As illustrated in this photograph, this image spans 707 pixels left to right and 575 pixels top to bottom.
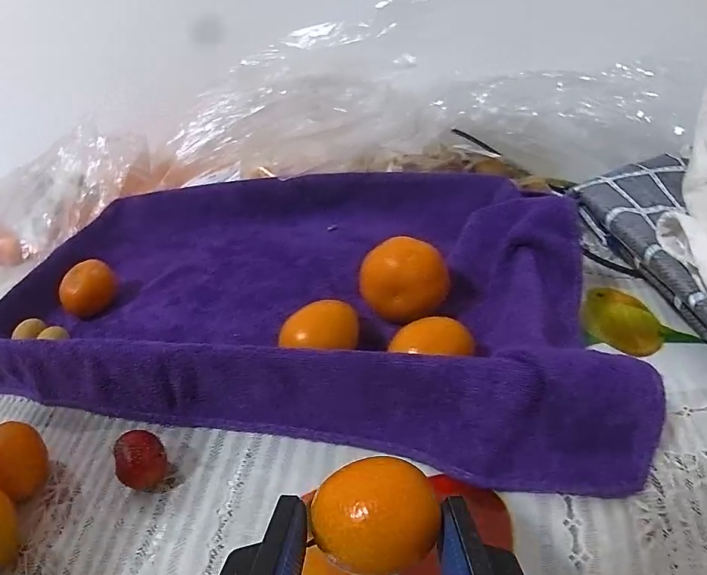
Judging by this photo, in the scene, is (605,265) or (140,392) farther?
(605,265)

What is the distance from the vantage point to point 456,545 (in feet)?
0.29

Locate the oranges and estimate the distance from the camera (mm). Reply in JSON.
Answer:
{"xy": [403, 276], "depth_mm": 212}

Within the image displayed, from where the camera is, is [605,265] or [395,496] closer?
[395,496]

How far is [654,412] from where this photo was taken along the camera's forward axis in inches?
5.30

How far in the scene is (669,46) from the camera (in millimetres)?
344

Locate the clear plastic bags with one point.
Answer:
(362, 95)

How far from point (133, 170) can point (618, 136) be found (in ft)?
1.39

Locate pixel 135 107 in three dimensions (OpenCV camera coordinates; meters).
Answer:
(-0.242, -0.215, 0.460)

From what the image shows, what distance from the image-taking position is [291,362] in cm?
16.6

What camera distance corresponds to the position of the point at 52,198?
1.305ft

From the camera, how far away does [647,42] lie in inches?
13.79

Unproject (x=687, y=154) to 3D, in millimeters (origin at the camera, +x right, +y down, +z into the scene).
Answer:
(266, -126, 300)

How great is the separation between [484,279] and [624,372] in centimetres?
10.7

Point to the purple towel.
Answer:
(287, 300)

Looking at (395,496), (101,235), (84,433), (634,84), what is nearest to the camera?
(395,496)

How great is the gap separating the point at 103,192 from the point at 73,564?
14.21 inches

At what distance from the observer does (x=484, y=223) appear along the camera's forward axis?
0.25m

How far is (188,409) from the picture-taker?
187 mm

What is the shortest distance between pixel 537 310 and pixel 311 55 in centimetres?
31.9
